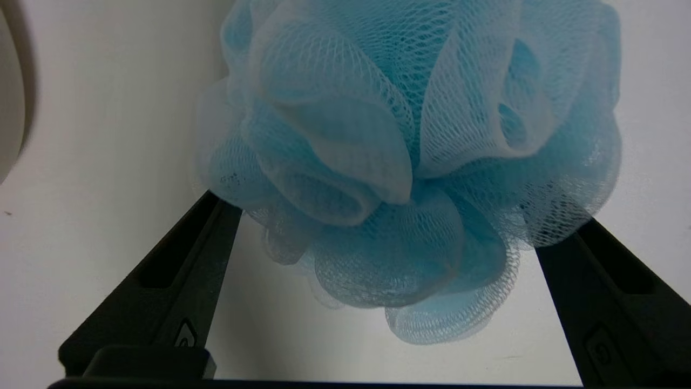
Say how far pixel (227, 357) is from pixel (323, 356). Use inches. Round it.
~3 in.

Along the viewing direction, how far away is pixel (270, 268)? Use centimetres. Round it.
~22 cm.

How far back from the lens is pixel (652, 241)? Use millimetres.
~208 mm.

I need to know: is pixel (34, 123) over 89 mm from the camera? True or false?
True.

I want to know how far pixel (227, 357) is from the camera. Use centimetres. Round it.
~26 cm.

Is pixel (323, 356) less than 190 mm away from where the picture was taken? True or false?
False.

